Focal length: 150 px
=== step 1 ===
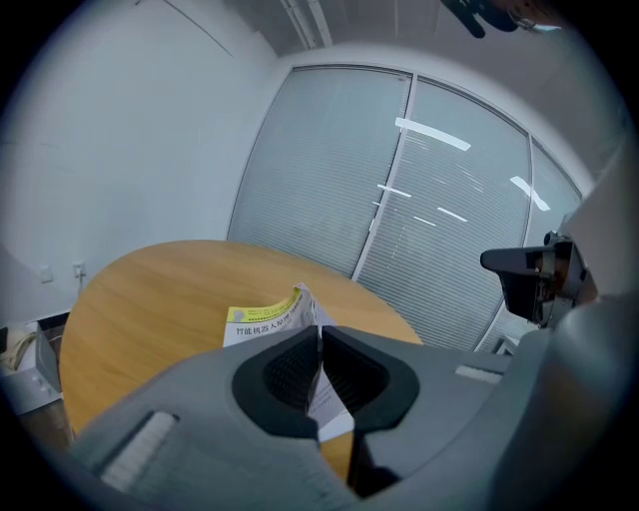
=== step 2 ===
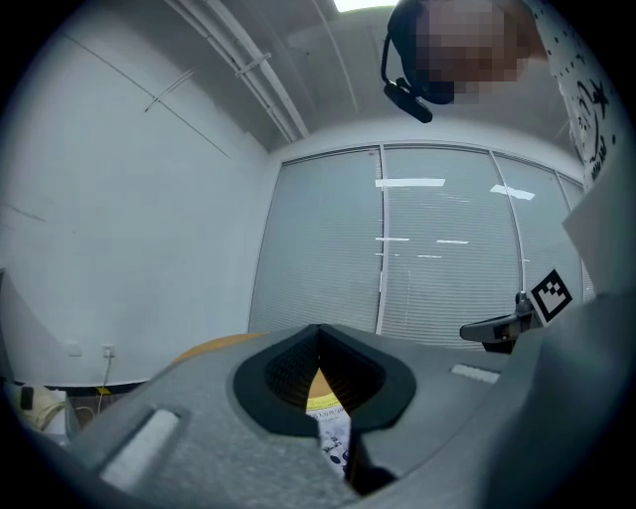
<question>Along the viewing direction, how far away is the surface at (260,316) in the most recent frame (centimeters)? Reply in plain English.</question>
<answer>I'd estimate 123.6 cm.</answer>
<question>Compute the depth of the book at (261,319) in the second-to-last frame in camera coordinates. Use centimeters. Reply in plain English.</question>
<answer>Estimated at 28.9 cm.</answer>
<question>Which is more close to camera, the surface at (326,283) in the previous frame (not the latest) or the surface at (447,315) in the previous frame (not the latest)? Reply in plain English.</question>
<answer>The nearer one is the surface at (326,283) in the previous frame (not the latest).</answer>
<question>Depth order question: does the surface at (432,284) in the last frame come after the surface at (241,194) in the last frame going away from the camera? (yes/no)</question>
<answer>no</answer>
